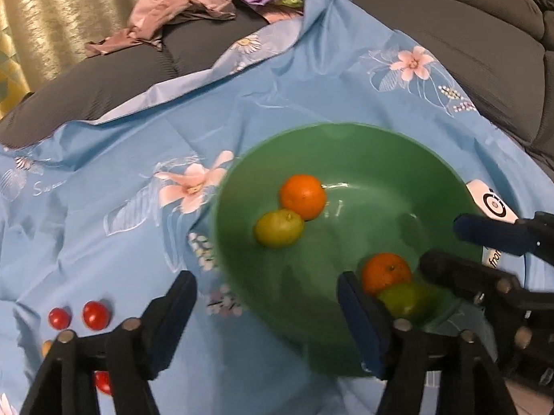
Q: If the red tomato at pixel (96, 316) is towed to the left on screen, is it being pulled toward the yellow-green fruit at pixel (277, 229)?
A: no
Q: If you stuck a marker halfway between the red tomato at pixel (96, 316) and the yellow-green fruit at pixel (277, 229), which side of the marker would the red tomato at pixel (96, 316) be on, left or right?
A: left
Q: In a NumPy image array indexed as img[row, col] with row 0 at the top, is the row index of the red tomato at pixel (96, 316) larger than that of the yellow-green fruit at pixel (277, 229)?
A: yes
